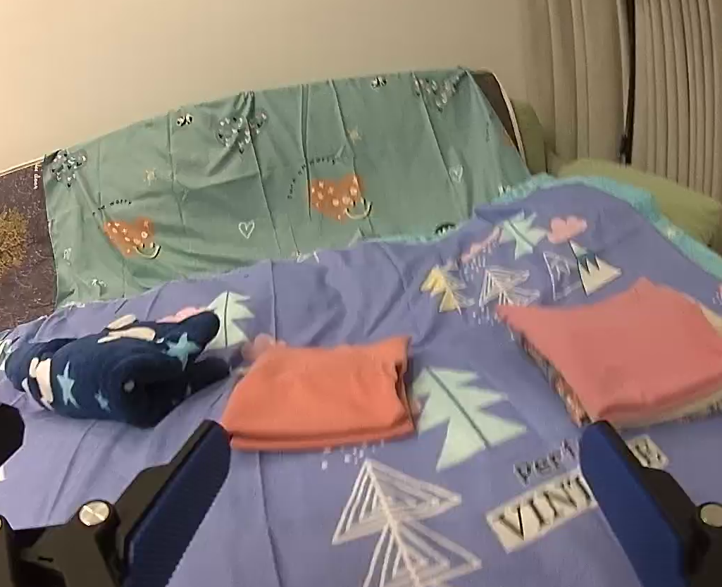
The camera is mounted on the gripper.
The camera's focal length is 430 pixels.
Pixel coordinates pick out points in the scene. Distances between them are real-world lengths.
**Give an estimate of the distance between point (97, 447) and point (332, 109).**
It comes to 103.2 centimeters.

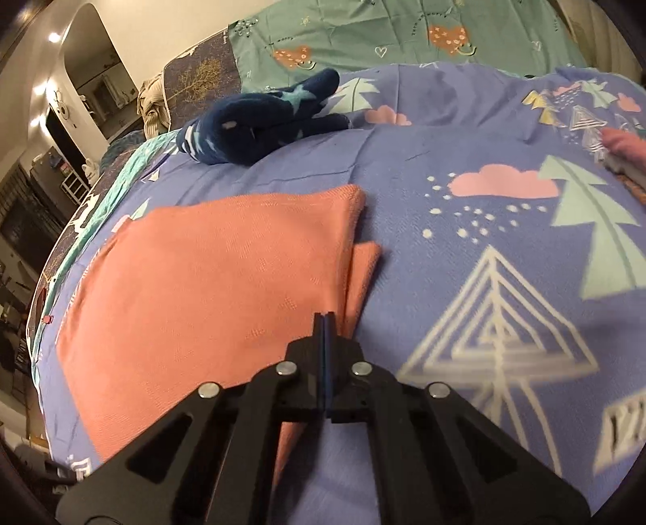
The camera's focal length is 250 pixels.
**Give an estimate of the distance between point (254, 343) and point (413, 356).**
It comes to 8.2 centimeters.

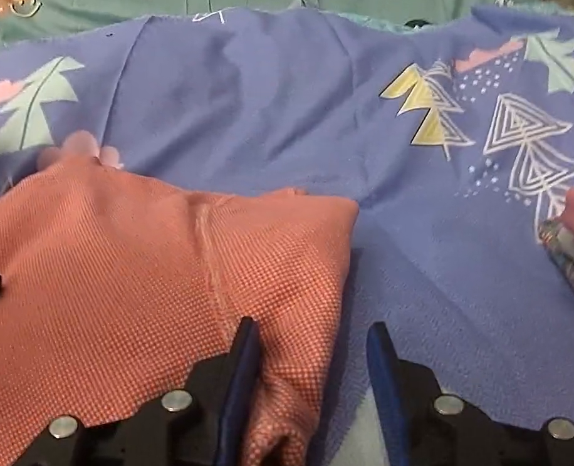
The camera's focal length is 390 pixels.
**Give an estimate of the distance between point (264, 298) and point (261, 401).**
It comes to 4.1 centimeters.

